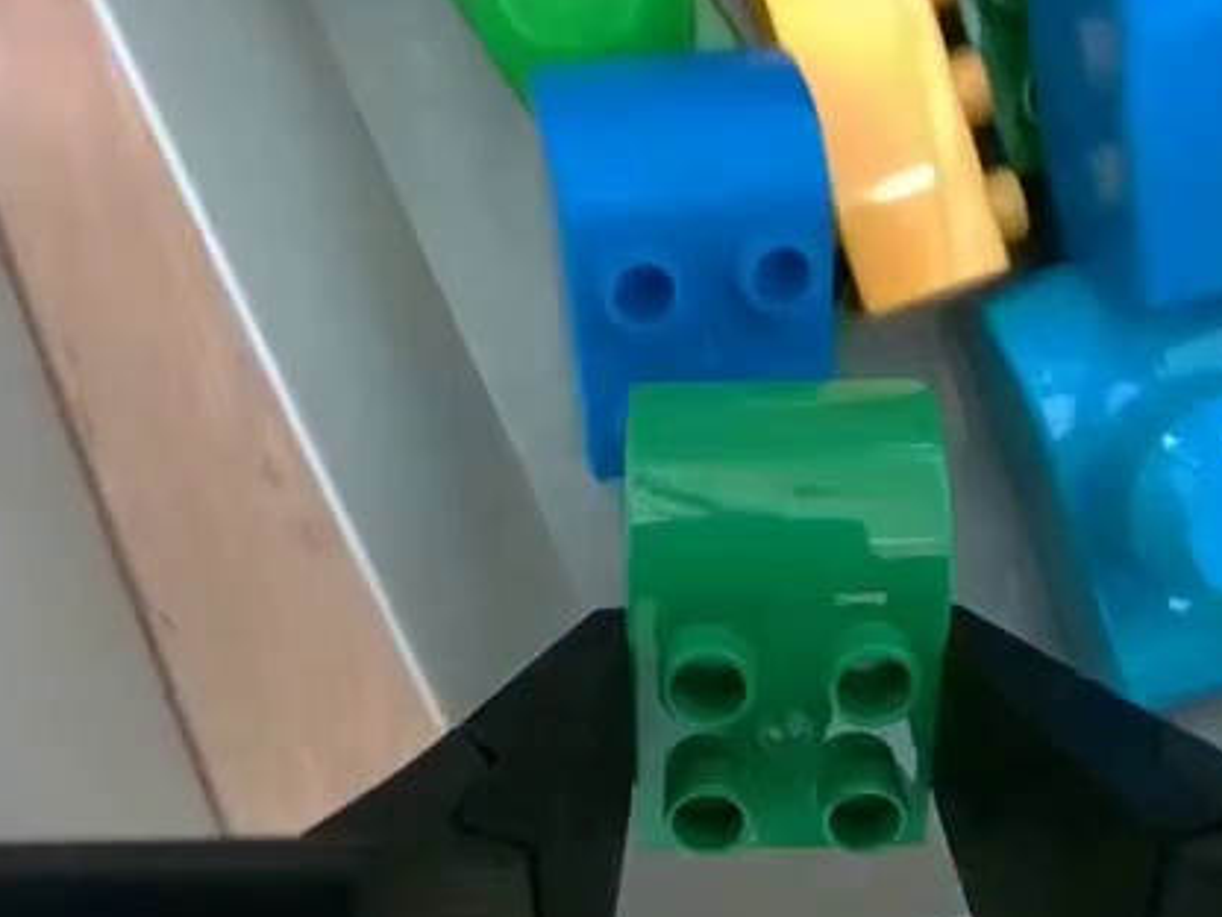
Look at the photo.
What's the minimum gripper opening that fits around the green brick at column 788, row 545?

31mm

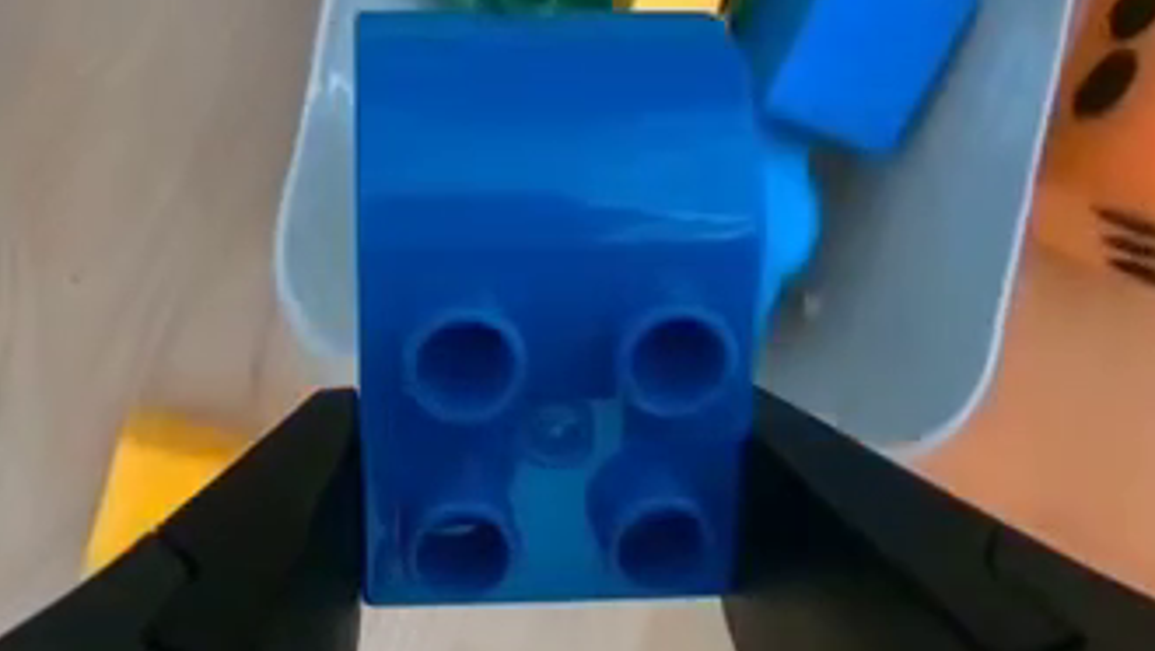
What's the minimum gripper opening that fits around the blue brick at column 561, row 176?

32mm

